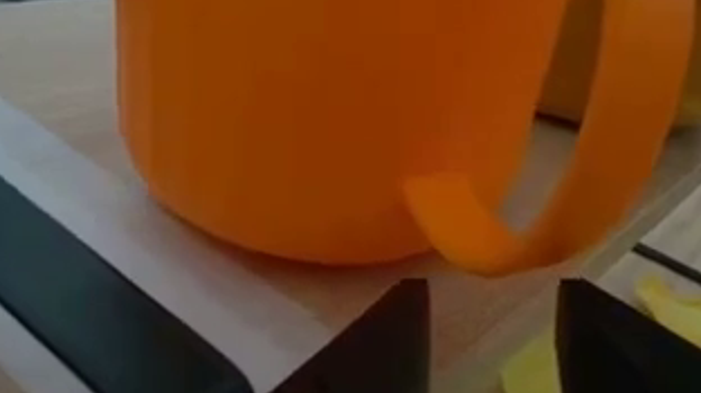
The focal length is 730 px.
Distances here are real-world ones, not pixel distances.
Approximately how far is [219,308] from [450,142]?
0.161ft

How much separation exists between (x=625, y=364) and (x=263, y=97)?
0.226ft

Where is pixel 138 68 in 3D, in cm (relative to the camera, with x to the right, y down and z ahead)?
(-3.7, -2.2, 13.3)

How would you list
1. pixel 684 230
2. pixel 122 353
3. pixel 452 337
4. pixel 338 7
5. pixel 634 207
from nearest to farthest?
pixel 122 353, pixel 338 7, pixel 452 337, pixel 634 207, pixel 684 230

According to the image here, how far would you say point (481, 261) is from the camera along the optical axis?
10.8 centimetres

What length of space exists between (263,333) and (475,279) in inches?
1.82

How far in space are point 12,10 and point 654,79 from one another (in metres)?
0.21

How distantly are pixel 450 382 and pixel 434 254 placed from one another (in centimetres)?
3.4

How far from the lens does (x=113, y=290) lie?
0.256ft

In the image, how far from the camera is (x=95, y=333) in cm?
7.3

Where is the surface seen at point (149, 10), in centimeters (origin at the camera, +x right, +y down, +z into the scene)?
(-3.2, -3.1, 12.4)

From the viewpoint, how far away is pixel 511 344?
142 mm

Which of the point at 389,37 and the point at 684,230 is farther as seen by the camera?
the point at 684,230

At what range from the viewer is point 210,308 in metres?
0.13

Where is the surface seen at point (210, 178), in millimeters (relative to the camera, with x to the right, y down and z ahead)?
(-24, -3, 130)

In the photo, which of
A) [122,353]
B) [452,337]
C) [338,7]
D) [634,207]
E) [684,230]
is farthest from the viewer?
[684,230]

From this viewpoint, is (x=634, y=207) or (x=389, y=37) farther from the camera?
(x=634, y=207)

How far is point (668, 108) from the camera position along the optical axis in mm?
85

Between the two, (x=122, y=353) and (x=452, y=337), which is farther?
(x=452, y=337)

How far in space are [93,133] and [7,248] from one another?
0.328 ft

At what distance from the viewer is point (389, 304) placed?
95 millimetres

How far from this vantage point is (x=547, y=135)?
0.21 metres

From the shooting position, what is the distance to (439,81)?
0.381ft
